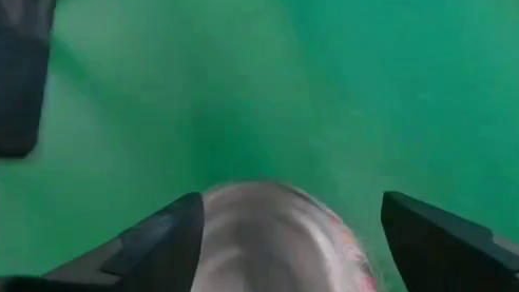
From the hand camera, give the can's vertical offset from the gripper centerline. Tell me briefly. A correction of 0.039 m down.
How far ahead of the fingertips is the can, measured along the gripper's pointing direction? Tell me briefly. Around 0.008 m to go.
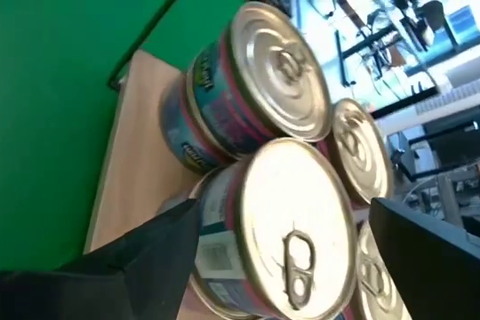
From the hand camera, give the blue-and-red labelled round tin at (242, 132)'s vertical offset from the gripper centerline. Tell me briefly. A correction of 0.015 m up.
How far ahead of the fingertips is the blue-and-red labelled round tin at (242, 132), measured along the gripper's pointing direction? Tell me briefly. Around 0.057 m to go.
